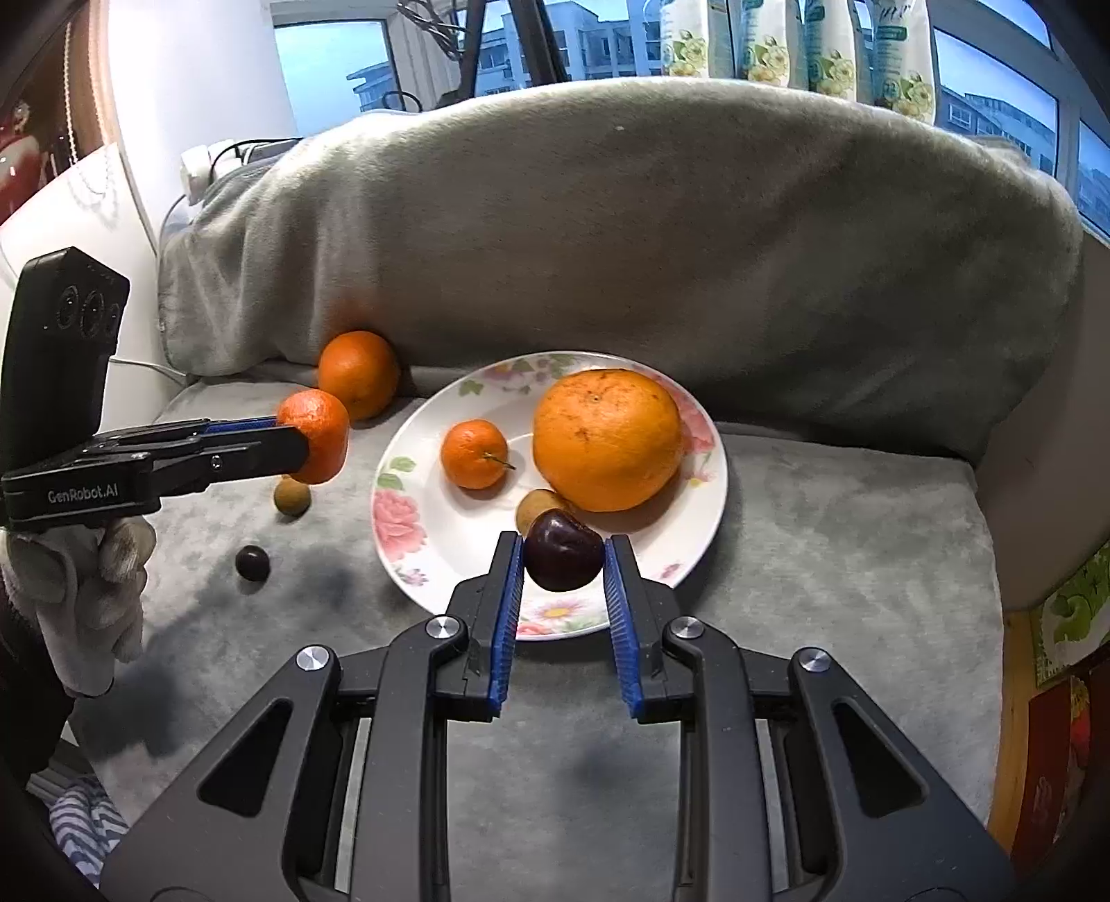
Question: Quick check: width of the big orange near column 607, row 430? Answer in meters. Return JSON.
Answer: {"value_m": 0.067}

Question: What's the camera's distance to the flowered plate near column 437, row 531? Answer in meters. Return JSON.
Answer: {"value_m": 0.207}

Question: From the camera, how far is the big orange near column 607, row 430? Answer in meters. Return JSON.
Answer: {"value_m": 0.176}

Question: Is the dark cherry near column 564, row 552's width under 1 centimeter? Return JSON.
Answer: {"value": false}

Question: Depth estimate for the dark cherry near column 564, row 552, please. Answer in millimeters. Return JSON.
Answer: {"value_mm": 115}

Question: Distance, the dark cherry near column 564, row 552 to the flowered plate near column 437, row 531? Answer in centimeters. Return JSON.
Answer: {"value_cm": 11.2}

